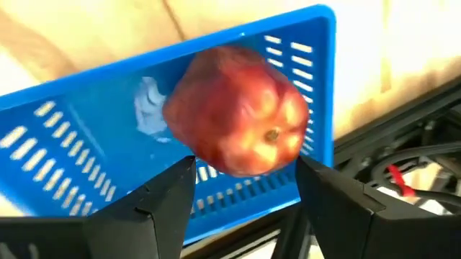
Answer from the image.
(1) To fix the centring error on the blue slotted basket near x=79, y=155, should the camera be rotated left or right?
Solution: left
(2) If this photo were flipped left-to-right, on which side would the blue slotted basket near x=79, y=155 appear, right or left?
Solution: right
